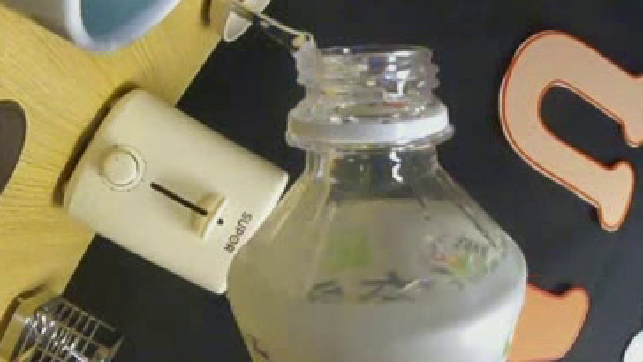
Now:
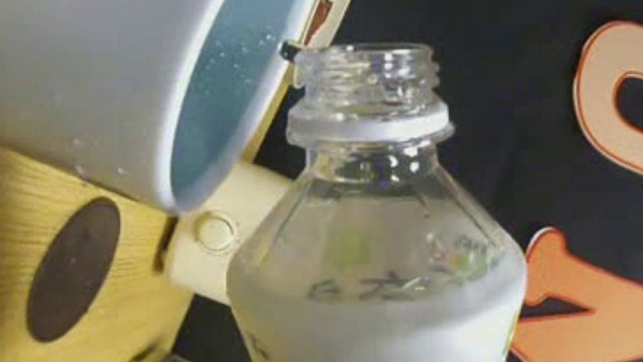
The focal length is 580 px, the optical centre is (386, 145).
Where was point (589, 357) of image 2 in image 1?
hidden
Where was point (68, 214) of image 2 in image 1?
out of view
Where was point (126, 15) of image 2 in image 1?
out of view
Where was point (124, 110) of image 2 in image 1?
out of view
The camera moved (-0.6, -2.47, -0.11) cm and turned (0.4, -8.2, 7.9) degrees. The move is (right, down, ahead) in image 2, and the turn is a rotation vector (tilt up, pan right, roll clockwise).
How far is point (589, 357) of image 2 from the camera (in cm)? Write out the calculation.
In image 1: hidden, so can't triangulate
Depth by eye ≈ 70.7 cm
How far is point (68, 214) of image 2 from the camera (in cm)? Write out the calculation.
In image 1: out of view, so can't triangulate
Depth by eye ≈ 20.5 cm
